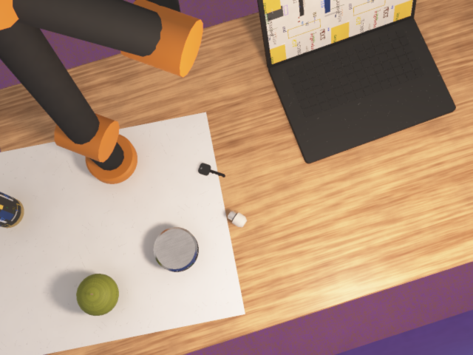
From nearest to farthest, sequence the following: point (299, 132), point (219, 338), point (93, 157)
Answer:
point (93, 157), point (219, 338), point (299, 132)

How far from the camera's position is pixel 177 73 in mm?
716

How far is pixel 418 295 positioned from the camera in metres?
1.69

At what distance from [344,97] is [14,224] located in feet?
2.34

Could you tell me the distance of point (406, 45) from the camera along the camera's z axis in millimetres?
1185

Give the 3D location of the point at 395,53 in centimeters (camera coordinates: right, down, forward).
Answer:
(33.3, -25.8, 118.1)

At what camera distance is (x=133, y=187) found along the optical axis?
1.15 m

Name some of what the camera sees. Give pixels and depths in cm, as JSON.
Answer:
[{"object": "key", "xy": [208, 170], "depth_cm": 114.6}, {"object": "can", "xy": [176, 249], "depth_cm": 108.2}]

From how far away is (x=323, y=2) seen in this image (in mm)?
1086

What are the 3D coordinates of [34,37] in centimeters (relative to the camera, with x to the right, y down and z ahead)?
(-23.0, -16.0, 64.5)

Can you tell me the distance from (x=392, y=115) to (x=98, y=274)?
660mm

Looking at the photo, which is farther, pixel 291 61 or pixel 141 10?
pixel 291 61

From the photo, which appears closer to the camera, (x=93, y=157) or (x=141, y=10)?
(x=141, y=10)

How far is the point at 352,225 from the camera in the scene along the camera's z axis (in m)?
1.12

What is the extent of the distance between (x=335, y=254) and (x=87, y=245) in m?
0.49

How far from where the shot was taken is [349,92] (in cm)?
116.5

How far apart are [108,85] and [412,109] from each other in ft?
2.08

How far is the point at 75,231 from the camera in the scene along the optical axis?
1.13m
